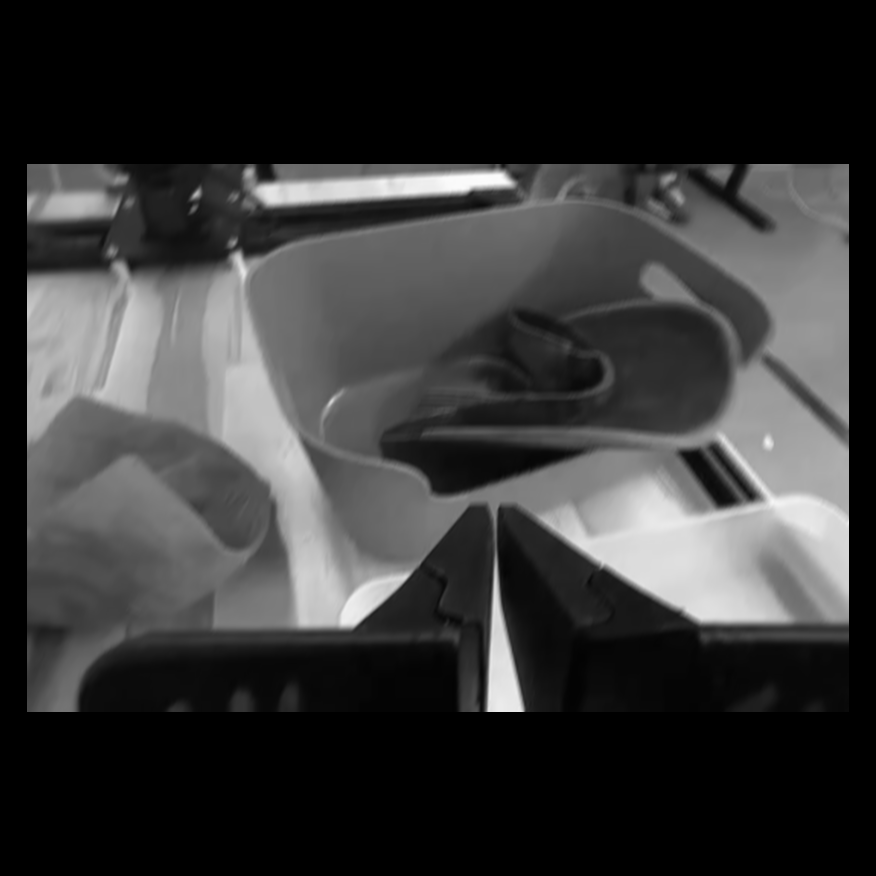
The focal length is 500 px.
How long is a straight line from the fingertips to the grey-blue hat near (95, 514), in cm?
17.9 cm in a straight line.
